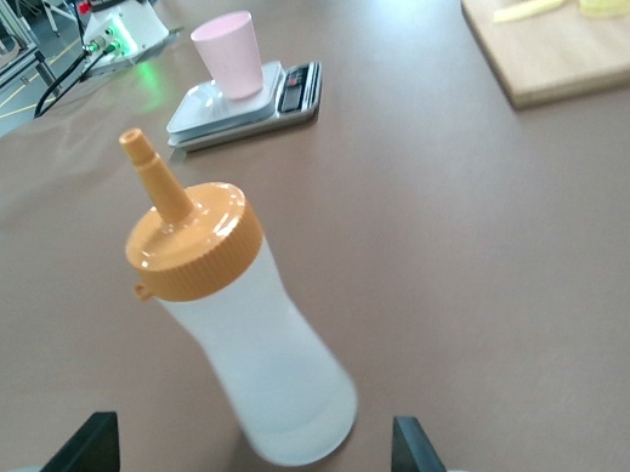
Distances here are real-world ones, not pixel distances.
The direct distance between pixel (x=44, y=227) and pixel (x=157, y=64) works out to 55.4 centimeters.
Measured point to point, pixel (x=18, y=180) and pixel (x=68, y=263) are 33.5 centimeters apart.
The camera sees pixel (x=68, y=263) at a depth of 49.4 centimeters.
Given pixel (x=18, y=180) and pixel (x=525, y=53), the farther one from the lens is pixel (x=18, y=180).
